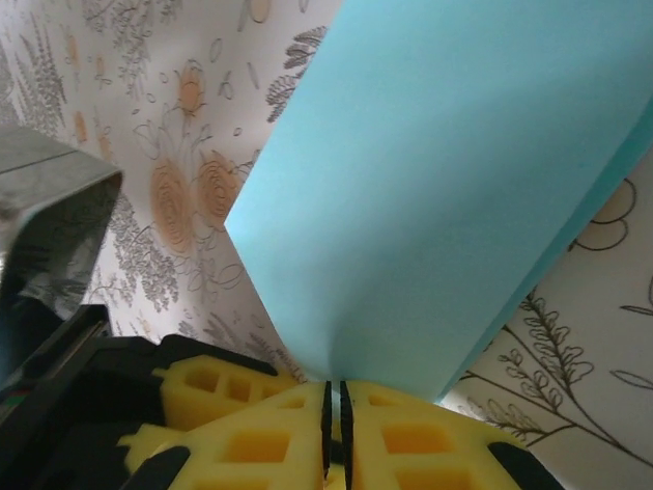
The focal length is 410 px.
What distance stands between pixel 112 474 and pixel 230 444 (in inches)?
1.57

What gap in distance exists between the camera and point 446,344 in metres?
0.089

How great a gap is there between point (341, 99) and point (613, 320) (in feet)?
0.217

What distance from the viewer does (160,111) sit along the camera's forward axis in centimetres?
16.8

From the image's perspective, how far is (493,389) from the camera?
8.7 centimetres

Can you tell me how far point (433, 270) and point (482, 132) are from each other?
0.095ft

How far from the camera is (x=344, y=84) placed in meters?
0.085

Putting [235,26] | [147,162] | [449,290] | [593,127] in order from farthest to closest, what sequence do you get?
[147,162] → [235,26] → [449,290] → [593,127]

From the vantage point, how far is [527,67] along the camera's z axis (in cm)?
6.8

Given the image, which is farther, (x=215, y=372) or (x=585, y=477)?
(x=215, y=372)

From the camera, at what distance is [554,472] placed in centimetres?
8.1

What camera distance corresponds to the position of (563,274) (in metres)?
0.072

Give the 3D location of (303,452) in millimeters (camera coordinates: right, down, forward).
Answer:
(-4, 31, 61)

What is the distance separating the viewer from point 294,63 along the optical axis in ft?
0.355

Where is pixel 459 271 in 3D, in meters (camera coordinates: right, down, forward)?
(0.027, 0.005, 0.083)

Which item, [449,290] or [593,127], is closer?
[593,127]

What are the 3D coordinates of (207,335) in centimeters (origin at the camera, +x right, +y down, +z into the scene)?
(-5.3, 4.0, 18.1)

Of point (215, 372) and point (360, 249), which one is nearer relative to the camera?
point (360, 249)

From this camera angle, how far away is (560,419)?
7.8cm

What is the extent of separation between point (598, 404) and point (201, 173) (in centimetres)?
13.9

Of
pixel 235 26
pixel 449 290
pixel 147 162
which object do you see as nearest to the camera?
pixel 449 290

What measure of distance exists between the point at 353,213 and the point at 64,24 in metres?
0.236

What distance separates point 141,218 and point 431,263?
17.0cm
